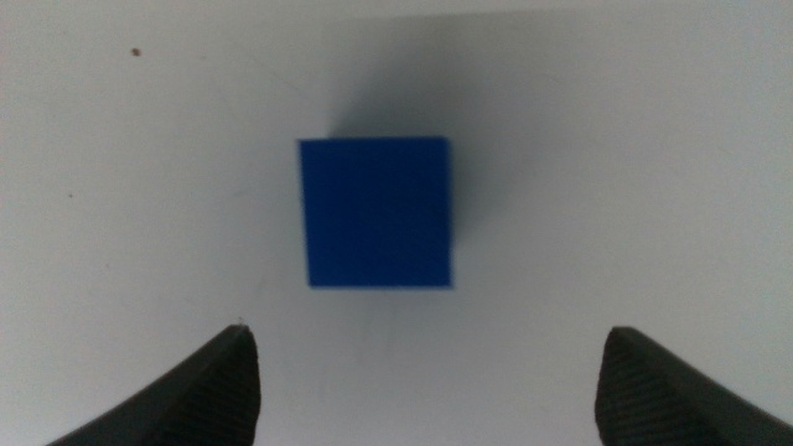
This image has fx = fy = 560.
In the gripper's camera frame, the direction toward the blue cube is up.
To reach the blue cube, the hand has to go left.
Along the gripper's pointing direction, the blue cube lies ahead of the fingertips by 7.8 centimetres.
